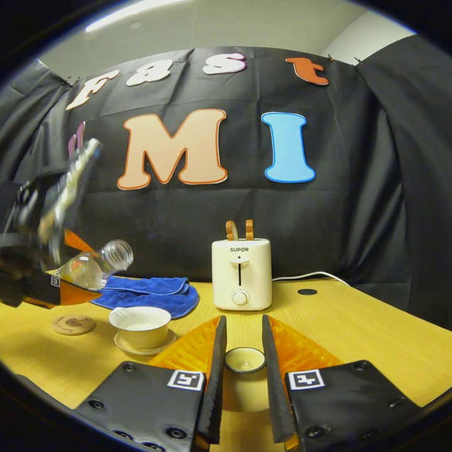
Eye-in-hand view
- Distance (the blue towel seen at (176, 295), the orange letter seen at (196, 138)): 56.0 cm
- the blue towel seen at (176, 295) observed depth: 46.8 cm
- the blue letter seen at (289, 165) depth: 62.3 cm
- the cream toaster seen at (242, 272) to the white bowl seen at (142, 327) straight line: 23.3 cm
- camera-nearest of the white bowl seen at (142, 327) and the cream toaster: the white bowl
